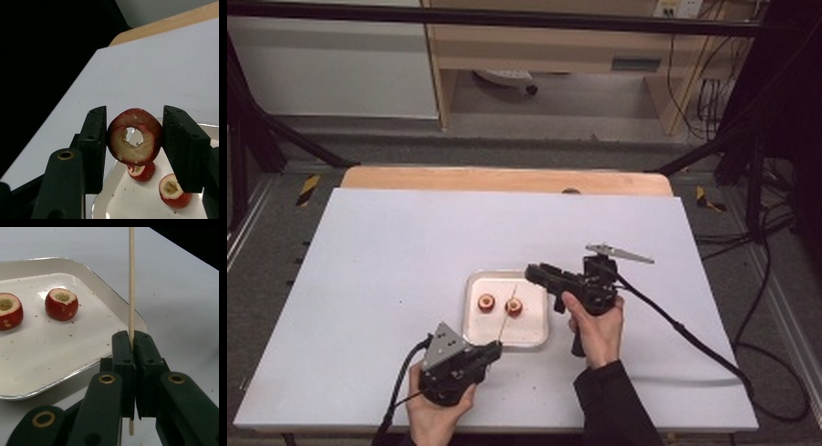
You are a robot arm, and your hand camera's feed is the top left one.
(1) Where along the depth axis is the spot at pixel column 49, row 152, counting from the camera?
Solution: 42.1 centimetres.
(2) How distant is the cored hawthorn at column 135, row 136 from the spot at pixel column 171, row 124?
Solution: 18.9 centimetres.
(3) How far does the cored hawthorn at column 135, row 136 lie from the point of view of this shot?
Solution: 27.4 centimetres.
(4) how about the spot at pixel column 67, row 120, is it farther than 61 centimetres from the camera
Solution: No.
